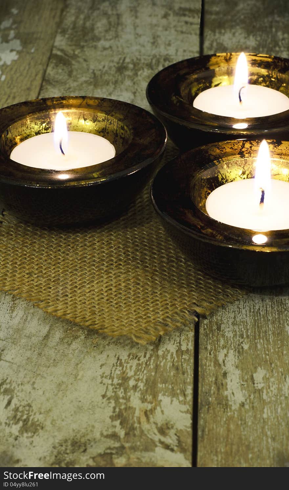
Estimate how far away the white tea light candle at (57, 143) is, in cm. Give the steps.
Endpoints: (10, 153), (115, 153)
True span ≈ 3.5 cm
Apparent span = 115 - 10 = 105 px
Focal length ≈ 1240 px
Distance = focal length × true span / apparent span = 1240 × 3.5 / 105 = 41.3 cm
